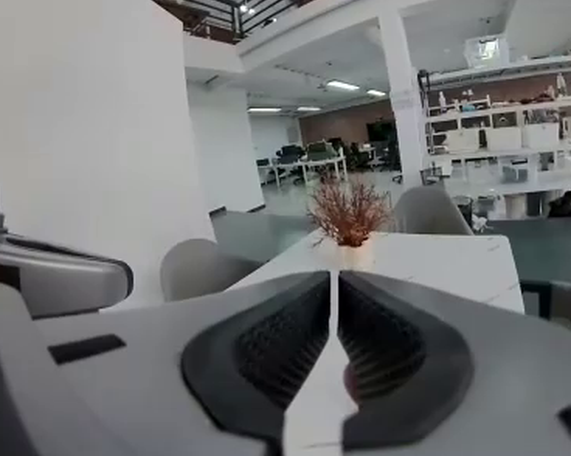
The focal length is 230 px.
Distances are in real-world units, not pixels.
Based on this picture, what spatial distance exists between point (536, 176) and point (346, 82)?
449.6 cm

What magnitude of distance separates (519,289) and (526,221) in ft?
8.66

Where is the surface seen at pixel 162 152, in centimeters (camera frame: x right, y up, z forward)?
(-70.2, 38.2, 121.7)

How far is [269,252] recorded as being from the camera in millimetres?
3171

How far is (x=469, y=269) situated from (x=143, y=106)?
1544 millimetres

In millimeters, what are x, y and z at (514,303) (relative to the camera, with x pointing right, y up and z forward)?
(437, -186, 344)

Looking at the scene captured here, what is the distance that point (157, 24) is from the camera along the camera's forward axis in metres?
1.03

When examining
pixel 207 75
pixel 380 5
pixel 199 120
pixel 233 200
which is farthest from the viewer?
pixel 233 200

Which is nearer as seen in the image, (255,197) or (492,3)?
(492,3)

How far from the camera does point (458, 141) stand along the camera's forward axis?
1.96 metres

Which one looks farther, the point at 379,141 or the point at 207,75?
the point at 379,141

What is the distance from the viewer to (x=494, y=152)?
1.73m

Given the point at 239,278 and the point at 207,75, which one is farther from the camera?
the point at 207,75

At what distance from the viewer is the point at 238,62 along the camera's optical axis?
3.37 meters

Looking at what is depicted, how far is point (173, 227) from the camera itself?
129.4 centimetres

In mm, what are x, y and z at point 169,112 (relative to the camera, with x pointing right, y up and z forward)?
(-719, 644, 1242)

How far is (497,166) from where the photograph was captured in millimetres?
1971

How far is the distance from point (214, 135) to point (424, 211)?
4739mm

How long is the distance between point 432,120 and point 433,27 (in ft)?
6.58

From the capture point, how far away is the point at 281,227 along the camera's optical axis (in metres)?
3.94

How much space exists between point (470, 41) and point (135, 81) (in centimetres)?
291.9

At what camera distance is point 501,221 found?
2050 millimetres

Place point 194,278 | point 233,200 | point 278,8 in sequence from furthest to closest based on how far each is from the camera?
point 233,200 → point 278,8 → point 194,278
